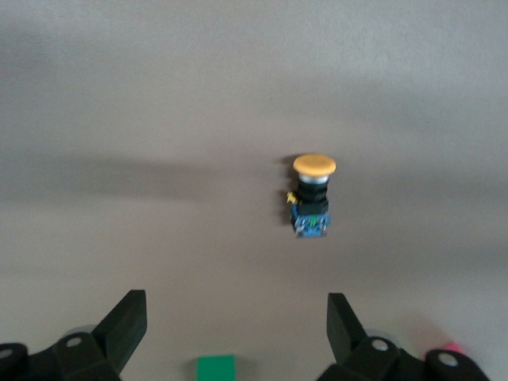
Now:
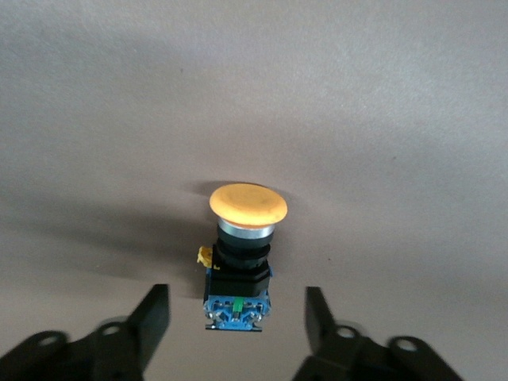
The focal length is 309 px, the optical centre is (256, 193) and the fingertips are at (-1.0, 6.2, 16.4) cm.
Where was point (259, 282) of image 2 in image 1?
[323, 207]
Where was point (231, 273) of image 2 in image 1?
[308, 203]
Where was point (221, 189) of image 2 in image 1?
[298, 158]
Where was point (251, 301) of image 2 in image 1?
[319, 218]
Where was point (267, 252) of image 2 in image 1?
[325, 190]
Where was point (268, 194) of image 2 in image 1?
[325, 159]
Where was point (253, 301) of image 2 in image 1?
[321, 218]
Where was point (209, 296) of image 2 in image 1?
[297, 218]
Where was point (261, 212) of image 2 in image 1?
[322, 168]
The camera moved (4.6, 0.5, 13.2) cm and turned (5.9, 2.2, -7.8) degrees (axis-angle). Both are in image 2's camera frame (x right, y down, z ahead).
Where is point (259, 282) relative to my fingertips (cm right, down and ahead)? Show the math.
Same point in image 1: (323, 207)
Lens distortion: small
Without the rotation = (323, 207) rotated by (-5.9, -2.2, 7.8) degrees = (307, 247)
Shift in x = 307 - 259 = 48 px
Pixels from centre = 307 - 256 = 51 px
Depth = (focal length × move right - pixels from centre × move ahead) / shift = (309 × 4.6 - 51 × 13.2) / 48 = (1421.4 - 673.2) / 48 = 748.2 / 48 = 15.6 cm
Right of the camera = (x - centre x) × depth / focal length = (259 - 256) × 15.6 / 309 = 0.2 cm
Down from the camera = (y - centre y) × depth / focal length = (282 - 193) × 15.6 / 309 = 4.5 cm
From the fingertips = (right, down, depth) - fingertips = (0.2, 4.5, 15.6) - (-1.0, 6.2, 16.4) = (1.2, -1.7, -0.8) cm
If I closed now, would that point be between the fingertips? maybe
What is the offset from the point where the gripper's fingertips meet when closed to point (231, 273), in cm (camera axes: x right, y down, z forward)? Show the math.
Same point in image 1: (308, 203)
Lens distortion: small
Without the rotation = (308, 203) rotated by (-5.9, -2.2, 7.8) degrees = (292, 241)
Shift in x = 292 - 231 = 61 px
Pixels from centre = 292 - 256 = 36 px
Depth = (focal length × move right - pixels from centre × move ahead) / shift = (309 × 4.6 - 36 × 13.2) / 61 = (1421.4 - 475.2) / 61 = 946.2 / 61 = 15.5 cm
Right of the camera = (x - centre x) × depth / focal length = (231 - 256) × 15.5 / 309 = -1.3 cm
Down from the camera = (y - centre y) × depth / focal length = (273 - 193) × 15.5 / 309 = 4.0 cm
From the fingertips = (right, down, depth) - fingertips = (-1.3, 4.0, 15.5) - (-1.0, 6.2, 16.4) = (-0.3, -2.2, -0.9) cm
If I closed now, would that point be between the fingertips? no
